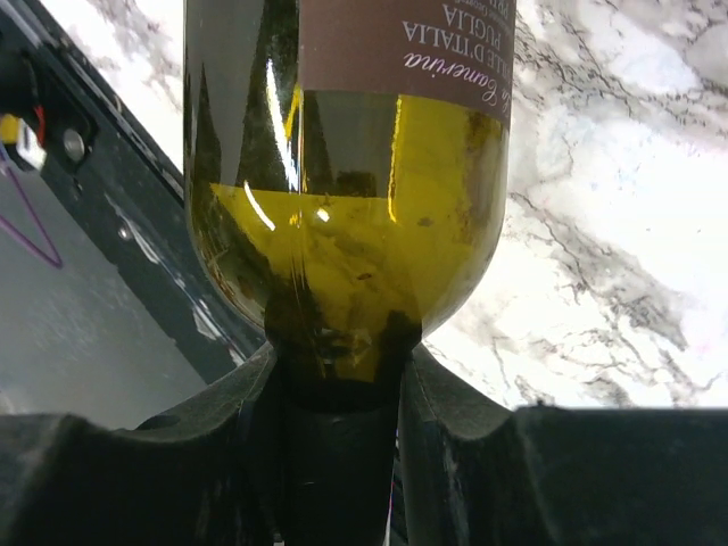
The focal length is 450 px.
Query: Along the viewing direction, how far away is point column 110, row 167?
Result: 43.6cm
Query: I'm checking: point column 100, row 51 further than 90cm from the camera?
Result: no
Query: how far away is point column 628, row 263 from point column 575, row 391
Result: 9.2cm
